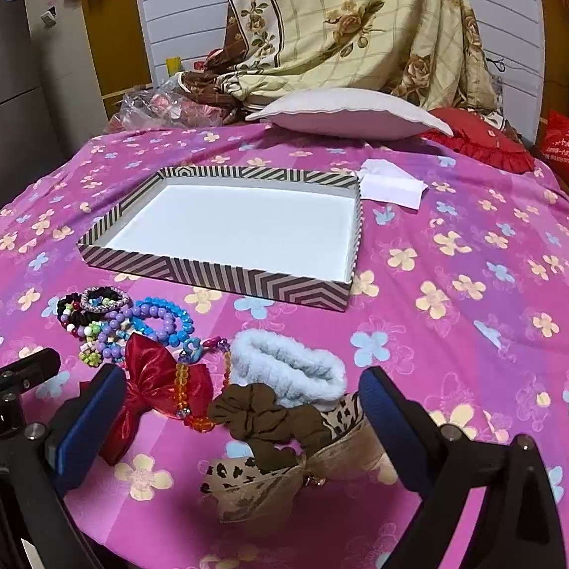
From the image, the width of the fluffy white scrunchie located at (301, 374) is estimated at 4.1cm.
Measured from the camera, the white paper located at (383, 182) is 41.6cm away.
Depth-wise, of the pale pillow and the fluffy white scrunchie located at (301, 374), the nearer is the fluffy white scrunchie.
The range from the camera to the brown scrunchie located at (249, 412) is 18.2cm.
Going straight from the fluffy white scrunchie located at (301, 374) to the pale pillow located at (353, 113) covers 53.7cm.
